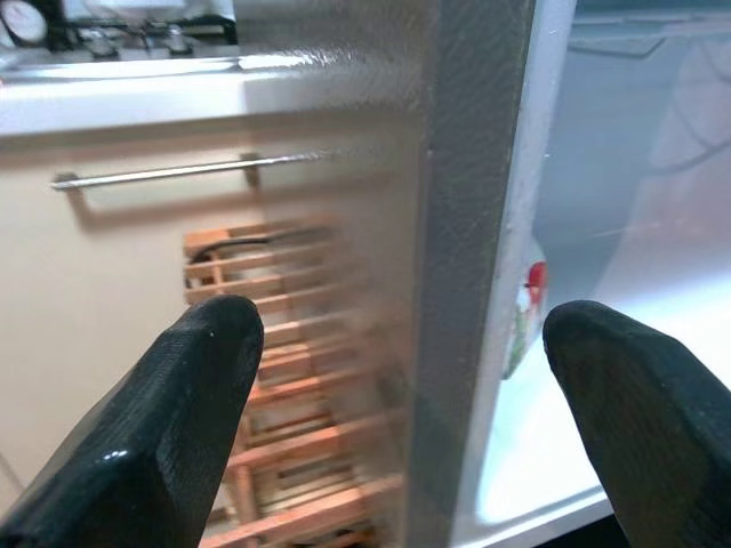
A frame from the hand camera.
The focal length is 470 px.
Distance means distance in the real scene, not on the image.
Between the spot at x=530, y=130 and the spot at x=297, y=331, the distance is 30.4 cm.
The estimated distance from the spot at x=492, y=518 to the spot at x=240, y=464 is 14.7 cm.
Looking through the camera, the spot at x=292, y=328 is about 37.9 cm away.
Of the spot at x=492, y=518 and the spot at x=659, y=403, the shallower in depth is the spot at x=659, y=403.
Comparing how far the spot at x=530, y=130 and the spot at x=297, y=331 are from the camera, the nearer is the spot at x=530, y=130.
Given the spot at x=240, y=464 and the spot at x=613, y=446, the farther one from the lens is the spot at x=240, y=464.
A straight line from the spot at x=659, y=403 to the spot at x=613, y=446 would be 1.6 cm long.
